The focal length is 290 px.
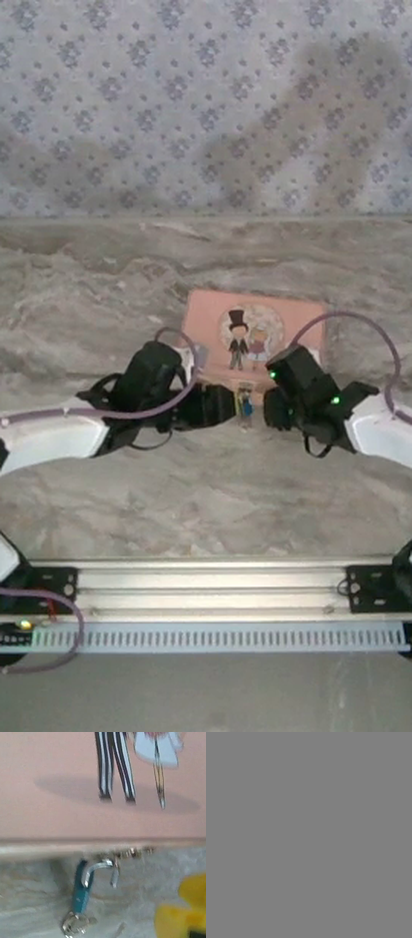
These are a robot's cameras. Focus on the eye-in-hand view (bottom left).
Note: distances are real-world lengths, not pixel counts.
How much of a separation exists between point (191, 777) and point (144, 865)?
0.109 metres

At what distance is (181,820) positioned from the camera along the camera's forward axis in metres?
0.151

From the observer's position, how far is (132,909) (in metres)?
0.236

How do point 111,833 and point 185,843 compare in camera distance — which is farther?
point 185,843

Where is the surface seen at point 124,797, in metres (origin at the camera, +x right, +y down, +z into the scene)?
(0.010, -0.016, 0.125)

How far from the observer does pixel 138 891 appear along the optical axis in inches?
9.62

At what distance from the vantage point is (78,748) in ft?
0.368

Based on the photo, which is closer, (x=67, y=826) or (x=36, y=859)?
(x=67, y=826)

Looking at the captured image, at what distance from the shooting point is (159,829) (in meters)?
0.137

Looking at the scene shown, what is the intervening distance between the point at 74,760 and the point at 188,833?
77 mm

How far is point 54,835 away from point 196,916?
0.297ft

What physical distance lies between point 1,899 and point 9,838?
93 millimetres

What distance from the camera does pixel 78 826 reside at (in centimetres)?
10.6

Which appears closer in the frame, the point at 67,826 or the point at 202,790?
the point at 67,826

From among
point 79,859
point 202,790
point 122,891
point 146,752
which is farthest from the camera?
point 122,891

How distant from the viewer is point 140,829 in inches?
5.06

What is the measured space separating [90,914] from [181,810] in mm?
103

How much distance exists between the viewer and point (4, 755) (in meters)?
0.092

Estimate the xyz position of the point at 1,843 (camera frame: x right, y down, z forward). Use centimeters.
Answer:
(-3.0, 0.2, 8.6)

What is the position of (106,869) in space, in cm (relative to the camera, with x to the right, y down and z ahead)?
(0.3, 2.8, 22.4)

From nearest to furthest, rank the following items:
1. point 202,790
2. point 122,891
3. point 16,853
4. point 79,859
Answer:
1. point 16,853
2. point 202,790
3. point 79,859
4. point 122,891

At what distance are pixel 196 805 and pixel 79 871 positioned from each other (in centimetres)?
8.0

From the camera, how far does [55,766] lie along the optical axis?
0.340ft
